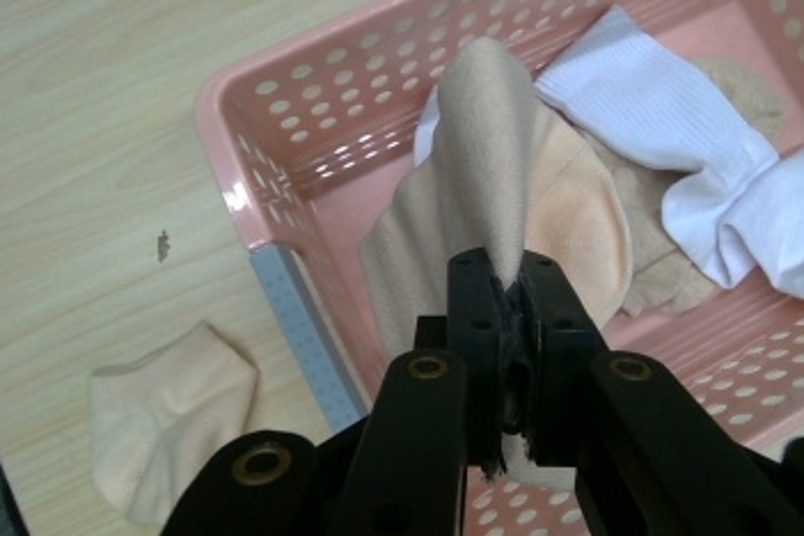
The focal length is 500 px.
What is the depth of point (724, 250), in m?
0.250
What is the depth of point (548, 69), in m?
0.260
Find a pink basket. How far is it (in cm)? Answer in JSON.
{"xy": [308, 111], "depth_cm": 22.3}
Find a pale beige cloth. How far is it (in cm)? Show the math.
Location: (170, 397)
Edges: (97, 482), (222, 342)
Size in pixels = √((222 − 97)² + (482 − 342)²) = 188 px
Real size ≈ 9.0 cm
Distance from the camera = focal length × real size ÷ size in pixels = 500 × 9.0 ÷ 188 = 23.9 cm
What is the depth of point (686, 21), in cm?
28.1
